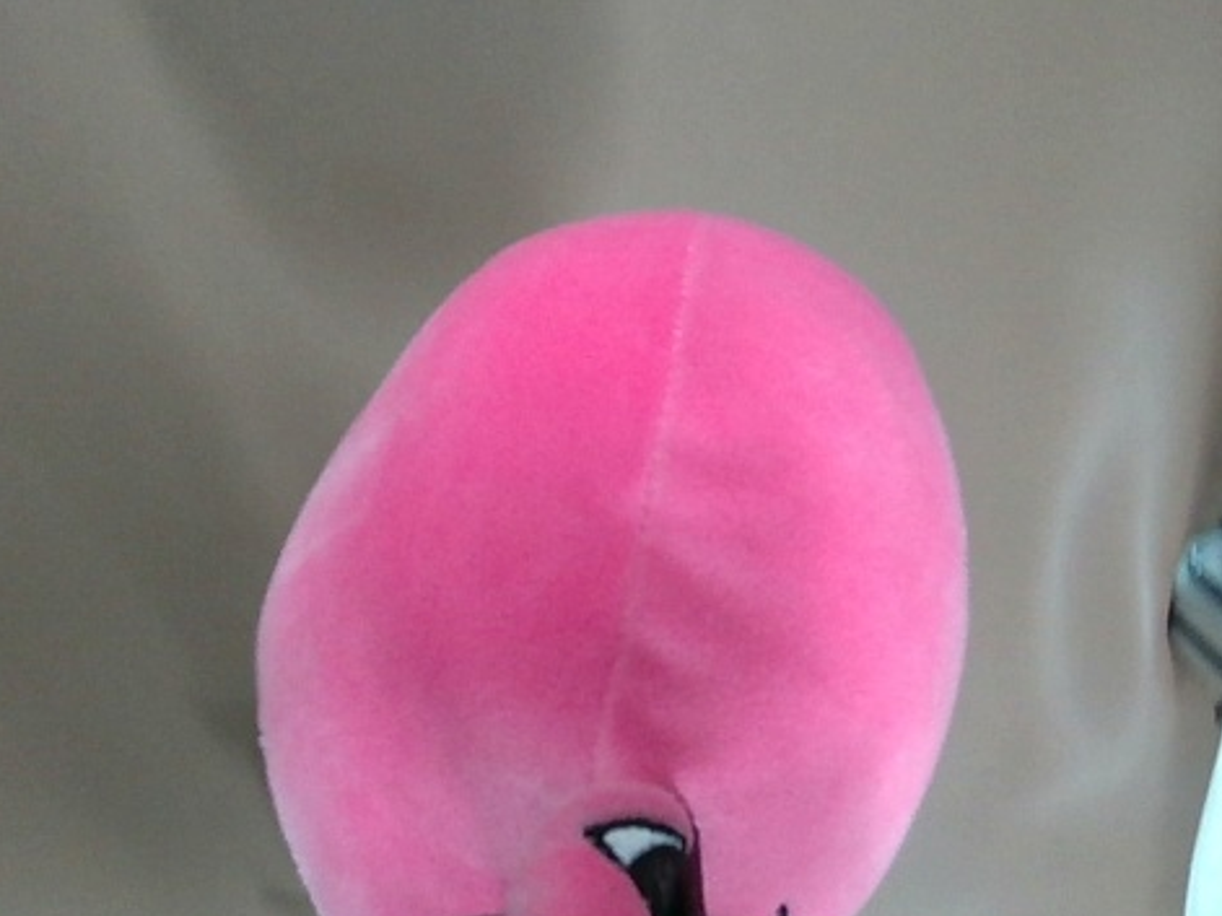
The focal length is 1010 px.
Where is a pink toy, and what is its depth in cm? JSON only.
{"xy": [621, 566], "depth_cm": 15.9}
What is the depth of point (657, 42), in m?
0.400
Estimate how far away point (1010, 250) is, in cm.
47.6
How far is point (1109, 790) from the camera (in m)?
0.695
